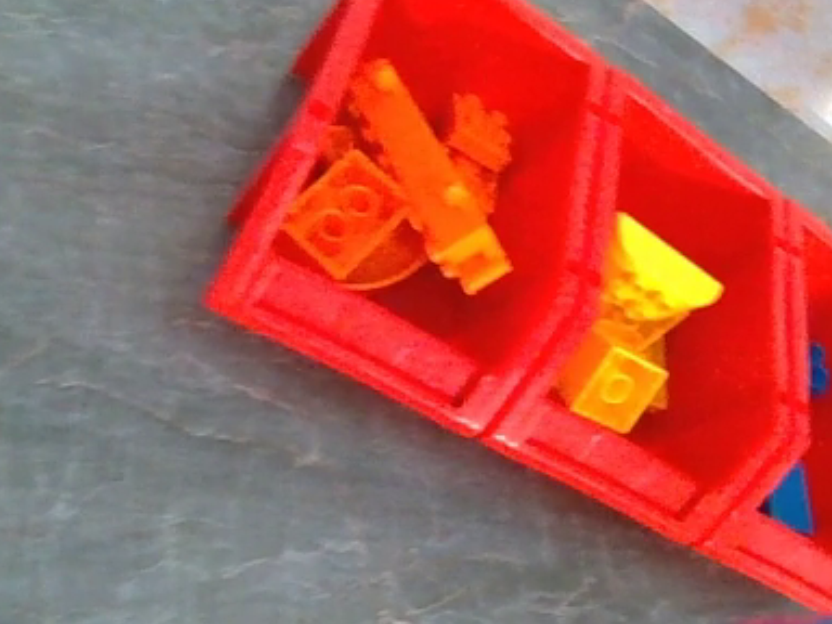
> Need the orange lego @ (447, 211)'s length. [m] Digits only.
0.102
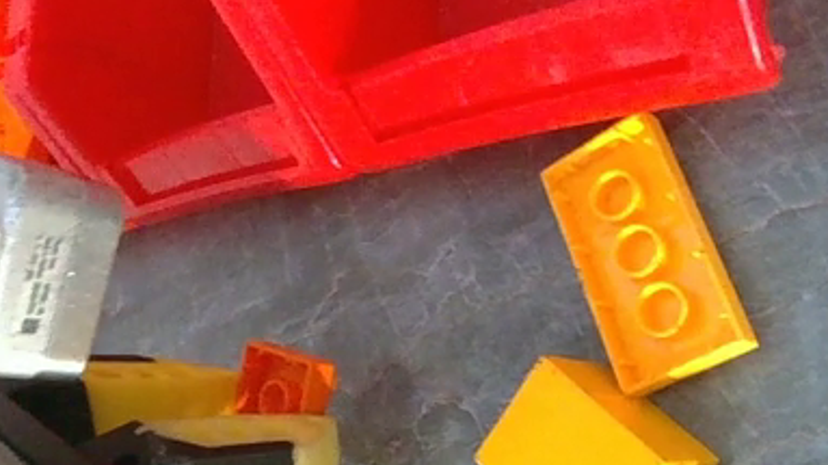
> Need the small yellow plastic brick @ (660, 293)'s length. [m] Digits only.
0.064
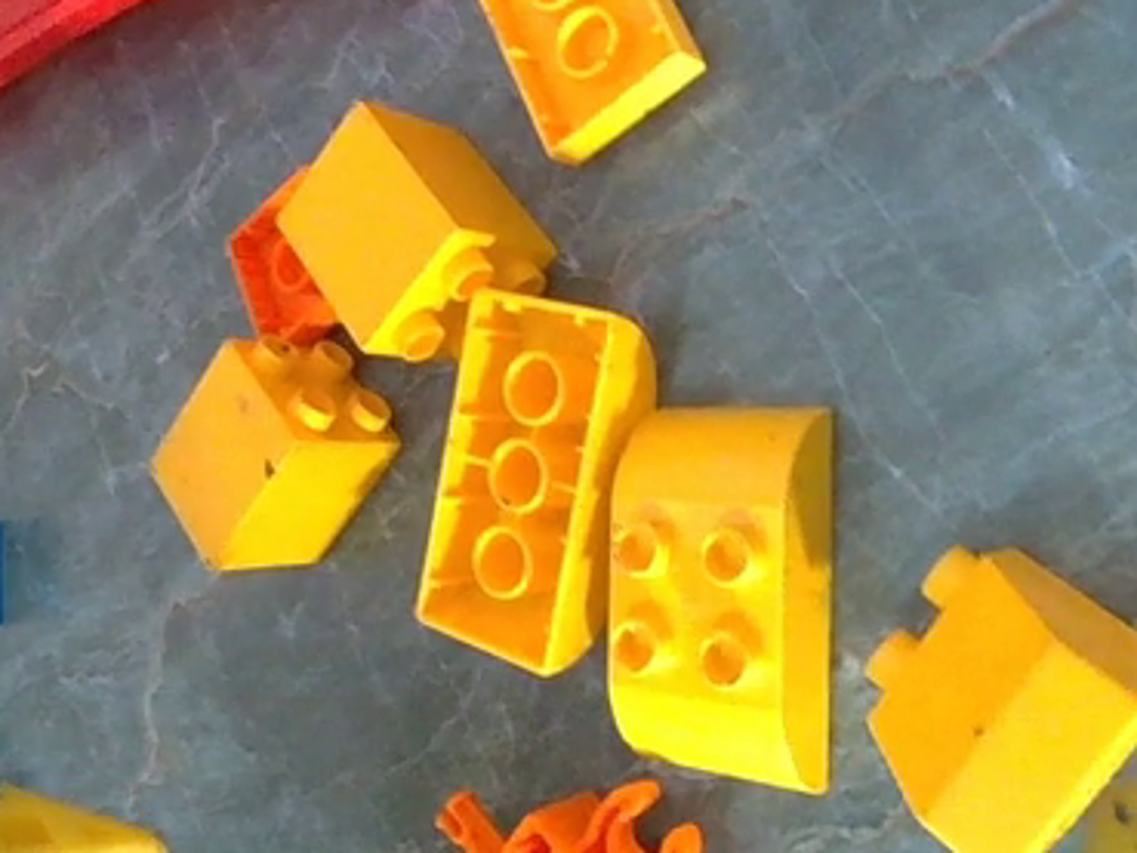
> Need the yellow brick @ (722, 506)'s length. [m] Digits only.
0.059
